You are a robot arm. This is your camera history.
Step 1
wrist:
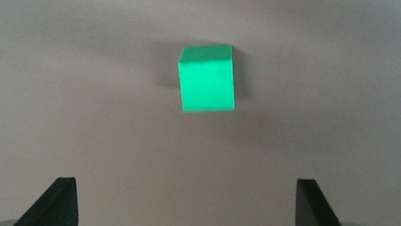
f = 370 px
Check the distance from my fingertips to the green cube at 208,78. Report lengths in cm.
8.2 cm
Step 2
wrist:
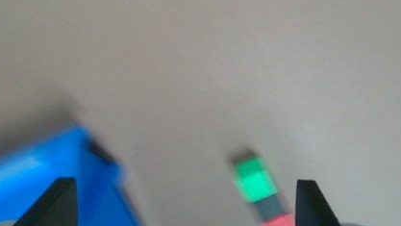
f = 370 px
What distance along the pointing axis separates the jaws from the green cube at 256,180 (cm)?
31.7 cm
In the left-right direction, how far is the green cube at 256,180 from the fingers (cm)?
7.0 cm to the right
